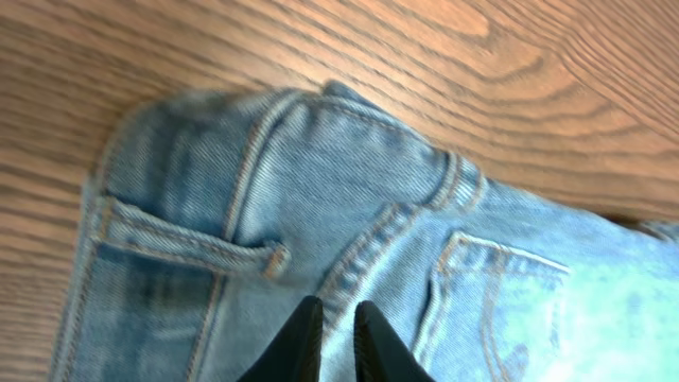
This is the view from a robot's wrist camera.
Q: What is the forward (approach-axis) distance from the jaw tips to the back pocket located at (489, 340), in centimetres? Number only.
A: 6.9
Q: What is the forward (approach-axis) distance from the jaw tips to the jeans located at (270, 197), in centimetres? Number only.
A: 4.4
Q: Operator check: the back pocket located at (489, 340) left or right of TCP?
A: right
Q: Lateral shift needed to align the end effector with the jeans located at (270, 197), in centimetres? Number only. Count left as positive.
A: 2.6
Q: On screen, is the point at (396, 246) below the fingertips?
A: no
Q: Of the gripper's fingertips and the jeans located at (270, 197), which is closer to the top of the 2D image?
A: the jeans located at (270, 197)
